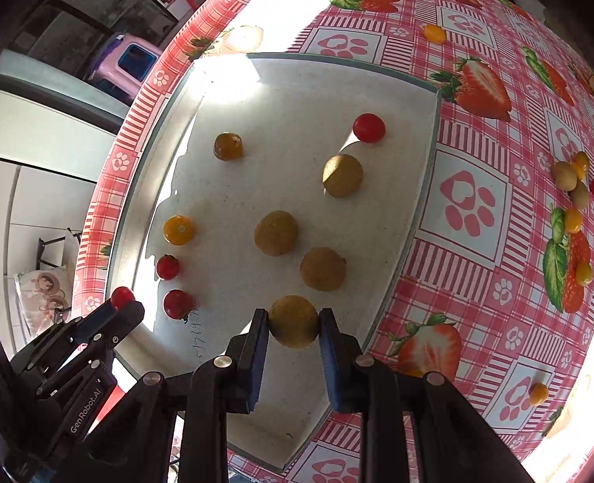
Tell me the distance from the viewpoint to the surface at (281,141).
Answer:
About 166 mm
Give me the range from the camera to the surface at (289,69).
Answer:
About 152 mm
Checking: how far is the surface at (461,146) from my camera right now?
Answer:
About 135 mm
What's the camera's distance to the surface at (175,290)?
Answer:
About 163 mm
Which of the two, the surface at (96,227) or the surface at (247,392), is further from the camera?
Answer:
The surface at (96,227)
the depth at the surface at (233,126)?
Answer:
About 179 mm
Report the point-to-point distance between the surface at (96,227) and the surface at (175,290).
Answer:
About 114 mm
